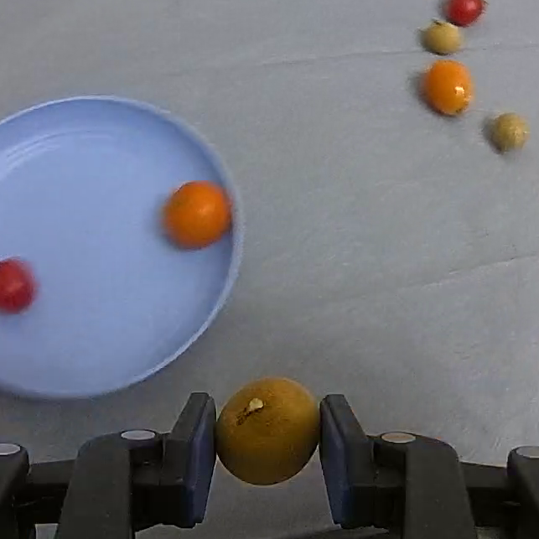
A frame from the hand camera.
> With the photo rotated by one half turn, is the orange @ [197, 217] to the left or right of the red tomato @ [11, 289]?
left
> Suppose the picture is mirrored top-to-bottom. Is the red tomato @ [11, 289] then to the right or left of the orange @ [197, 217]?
left
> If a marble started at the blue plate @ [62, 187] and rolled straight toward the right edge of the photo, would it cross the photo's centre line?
yes
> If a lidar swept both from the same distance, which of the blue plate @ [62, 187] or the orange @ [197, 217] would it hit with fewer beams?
the orange
